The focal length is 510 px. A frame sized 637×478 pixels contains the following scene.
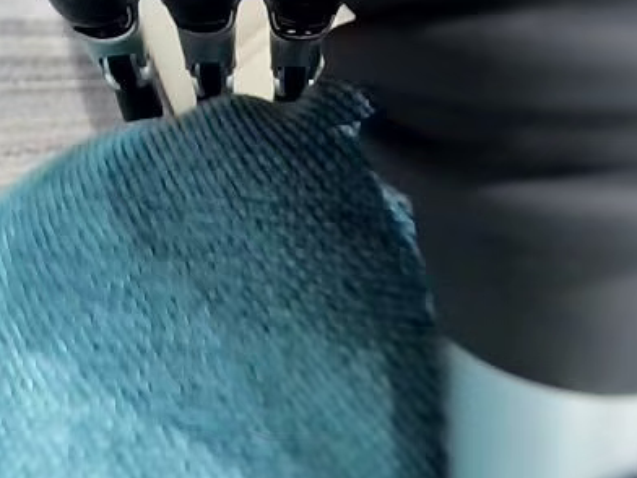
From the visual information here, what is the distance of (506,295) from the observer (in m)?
0.073

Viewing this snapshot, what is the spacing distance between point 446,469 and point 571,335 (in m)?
0.045

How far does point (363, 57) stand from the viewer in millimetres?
69

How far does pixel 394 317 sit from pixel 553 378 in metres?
0.040

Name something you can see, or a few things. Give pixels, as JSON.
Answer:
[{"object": "blue cloth", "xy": [156, 376]}]

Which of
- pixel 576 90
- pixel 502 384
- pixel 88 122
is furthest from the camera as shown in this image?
pixel 88 122

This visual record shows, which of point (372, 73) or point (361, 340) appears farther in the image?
point (361, 340)

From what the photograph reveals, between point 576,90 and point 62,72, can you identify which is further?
point 62,72

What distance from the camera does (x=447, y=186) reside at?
0.069m

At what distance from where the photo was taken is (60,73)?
40.3 cm

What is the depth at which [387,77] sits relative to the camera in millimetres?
67

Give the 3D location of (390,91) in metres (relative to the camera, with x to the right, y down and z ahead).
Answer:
(0.010, -0.020, 0.069)

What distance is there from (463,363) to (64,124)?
0.395 metres

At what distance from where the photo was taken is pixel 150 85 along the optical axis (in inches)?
5.92

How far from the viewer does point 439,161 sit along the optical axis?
0.230 ft

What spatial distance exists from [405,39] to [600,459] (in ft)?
0.221

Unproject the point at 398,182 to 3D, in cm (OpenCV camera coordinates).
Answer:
(1.2, -0.9, 7.8)

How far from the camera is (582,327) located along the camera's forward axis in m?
0.071
